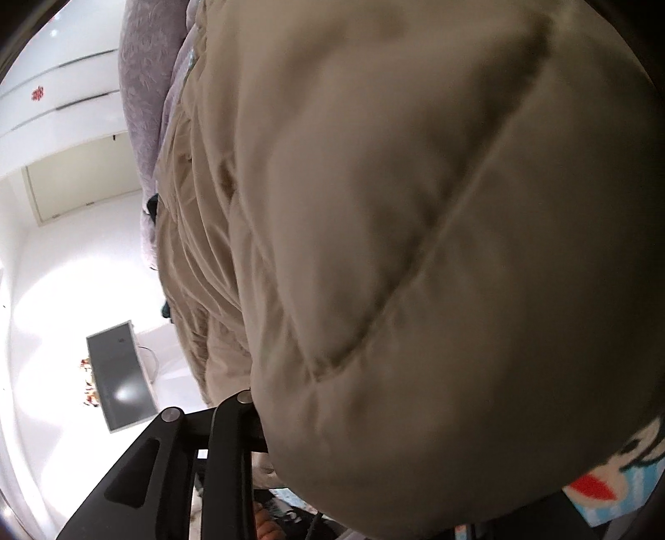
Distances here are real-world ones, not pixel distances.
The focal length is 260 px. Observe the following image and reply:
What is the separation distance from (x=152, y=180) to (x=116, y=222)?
6.179 ft

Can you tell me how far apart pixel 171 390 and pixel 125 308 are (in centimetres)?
74.3

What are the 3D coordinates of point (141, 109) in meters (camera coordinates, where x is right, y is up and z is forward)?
(-0.556, 0.487, 0.485)

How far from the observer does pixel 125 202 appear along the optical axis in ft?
6.736

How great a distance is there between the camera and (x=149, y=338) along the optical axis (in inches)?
57.33

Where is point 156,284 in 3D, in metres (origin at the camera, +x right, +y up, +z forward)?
(-1.439, -0.100, 1.741)

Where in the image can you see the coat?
(417, 249)

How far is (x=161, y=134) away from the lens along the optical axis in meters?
0.594

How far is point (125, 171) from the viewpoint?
73.81 inches

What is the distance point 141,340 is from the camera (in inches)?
55.87

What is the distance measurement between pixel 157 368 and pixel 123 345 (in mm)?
321

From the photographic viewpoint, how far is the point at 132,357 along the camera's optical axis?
1304 mm

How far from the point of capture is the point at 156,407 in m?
1.209

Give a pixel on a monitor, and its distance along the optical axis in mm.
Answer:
(120, 374), 1194 mm

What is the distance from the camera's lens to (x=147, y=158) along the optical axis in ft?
2.128
